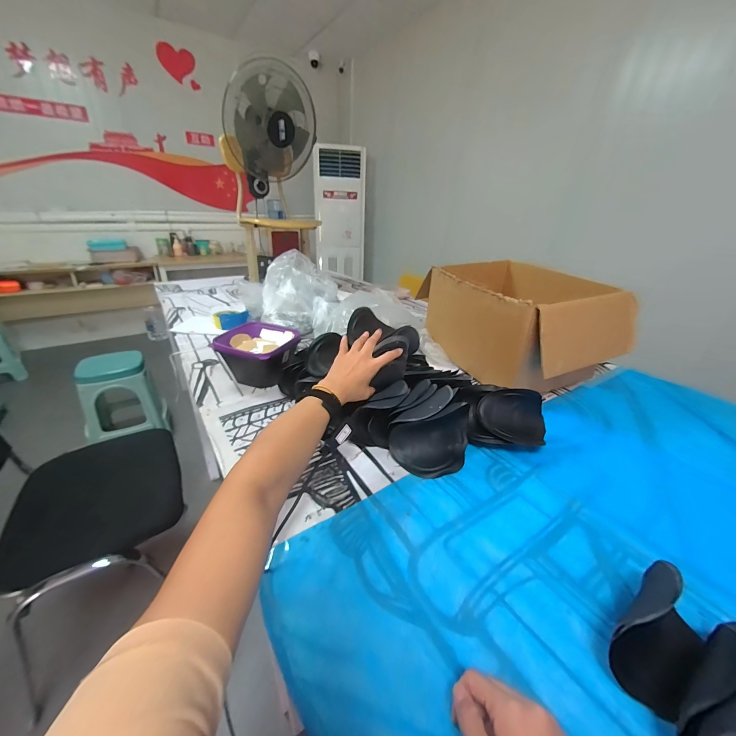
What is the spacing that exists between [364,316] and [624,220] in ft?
7.857

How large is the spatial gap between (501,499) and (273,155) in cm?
179.6

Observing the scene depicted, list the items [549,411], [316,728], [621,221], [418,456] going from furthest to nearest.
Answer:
[621,221], [549,411], [418,456], [316,728]

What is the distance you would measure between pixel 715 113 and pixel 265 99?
233.4cm

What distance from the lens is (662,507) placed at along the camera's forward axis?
0.558 meters

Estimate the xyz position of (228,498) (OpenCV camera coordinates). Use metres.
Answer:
(-0.144, 0.134, 0.333)

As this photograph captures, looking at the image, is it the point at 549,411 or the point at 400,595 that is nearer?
the point at 400,595

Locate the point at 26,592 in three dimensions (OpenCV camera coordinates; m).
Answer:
(-0.788, 0.517, 0.743)

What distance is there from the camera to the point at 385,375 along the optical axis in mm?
679

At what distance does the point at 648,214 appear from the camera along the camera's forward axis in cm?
197.2

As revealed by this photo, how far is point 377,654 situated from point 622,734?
23.9cm

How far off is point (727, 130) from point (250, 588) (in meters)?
2.829

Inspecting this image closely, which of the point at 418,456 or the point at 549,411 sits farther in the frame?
the point at 549,411

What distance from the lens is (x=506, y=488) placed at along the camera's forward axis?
0.573 m

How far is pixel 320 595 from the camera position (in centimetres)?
40.4

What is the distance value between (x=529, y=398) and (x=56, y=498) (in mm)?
1359

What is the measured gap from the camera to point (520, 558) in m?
0.457

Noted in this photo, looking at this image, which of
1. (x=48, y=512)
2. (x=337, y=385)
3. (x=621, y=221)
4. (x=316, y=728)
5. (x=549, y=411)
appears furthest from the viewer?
(x=621, y=221)

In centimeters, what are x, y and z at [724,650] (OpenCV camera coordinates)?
(34.1, 27.1, 30.8)

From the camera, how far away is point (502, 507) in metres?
0.533

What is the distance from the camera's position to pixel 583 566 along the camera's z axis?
45.3cm

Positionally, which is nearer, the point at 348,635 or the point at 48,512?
the point at 348,635

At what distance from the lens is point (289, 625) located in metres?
0.372
